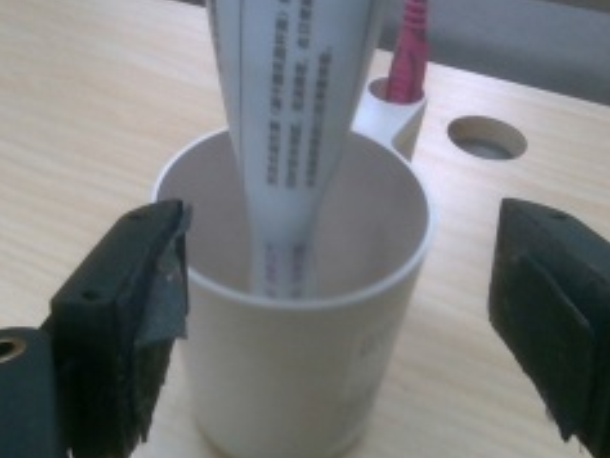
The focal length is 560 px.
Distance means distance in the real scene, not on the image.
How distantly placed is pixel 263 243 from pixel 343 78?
0.147ft

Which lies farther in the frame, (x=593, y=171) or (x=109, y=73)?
(x=109, y=73)

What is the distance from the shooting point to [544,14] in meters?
2.053

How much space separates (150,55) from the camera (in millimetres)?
403

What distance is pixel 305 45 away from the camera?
0.332 feet

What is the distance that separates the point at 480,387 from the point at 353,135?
4.60 inches

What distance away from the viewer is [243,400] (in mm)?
162

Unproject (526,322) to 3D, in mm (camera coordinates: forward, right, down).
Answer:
(89, 34, 14)

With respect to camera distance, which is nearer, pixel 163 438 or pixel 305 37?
pixel 305 37

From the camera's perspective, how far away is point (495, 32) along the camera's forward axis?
1.922m

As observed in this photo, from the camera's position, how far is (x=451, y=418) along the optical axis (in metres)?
0.214

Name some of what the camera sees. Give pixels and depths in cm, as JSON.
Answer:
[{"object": "cup", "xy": [299, 366], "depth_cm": 14.2}, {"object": "toothpaste tube", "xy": [299, 34], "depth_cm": 10.0}]

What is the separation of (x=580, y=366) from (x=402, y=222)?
94 mm

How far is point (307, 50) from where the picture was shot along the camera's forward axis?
0.334ft

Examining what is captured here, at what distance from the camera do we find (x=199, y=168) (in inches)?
6.55

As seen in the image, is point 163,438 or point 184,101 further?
point 184,101

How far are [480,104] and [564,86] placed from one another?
58.37 inches

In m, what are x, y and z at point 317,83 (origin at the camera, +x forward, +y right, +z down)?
(0.106, 0.002, -0.028)
